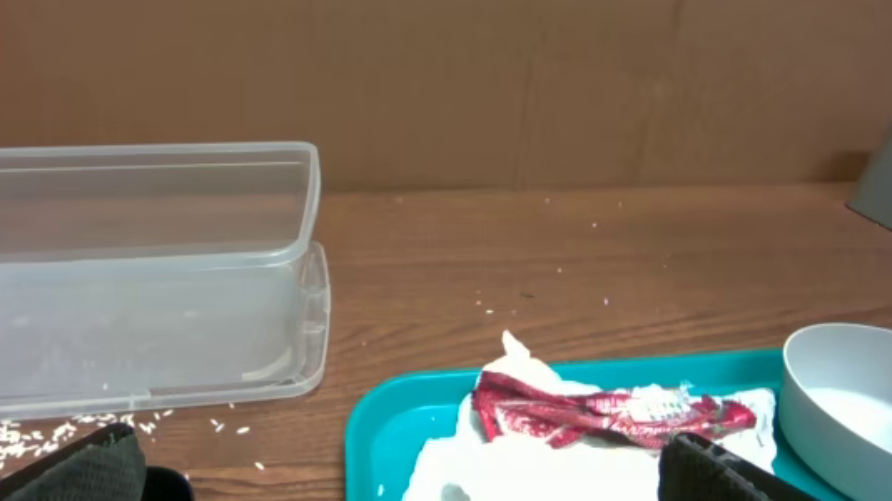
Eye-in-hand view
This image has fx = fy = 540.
Question: How much lateral travel brings the tool tip in line with the bowl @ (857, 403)? Answer in m. Leave out the unit. Positive means right.
Answer: 0.275

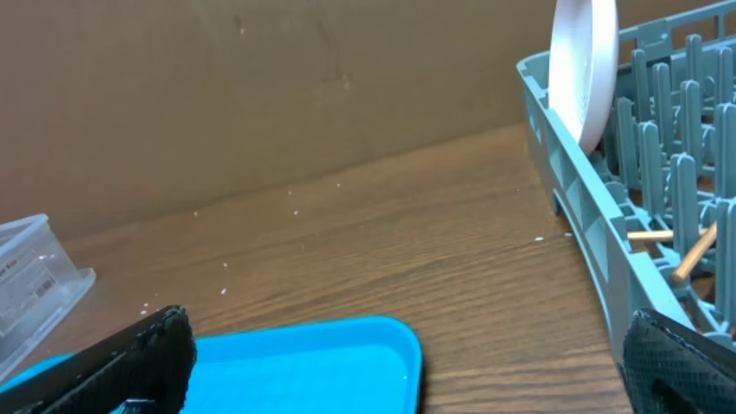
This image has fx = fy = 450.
Question: How much lateral travel brings the tool tip in line with the dish rack @ (722, 88)? Answer in m. Leave out the unit. Count right as positive.
Answer: 0.290

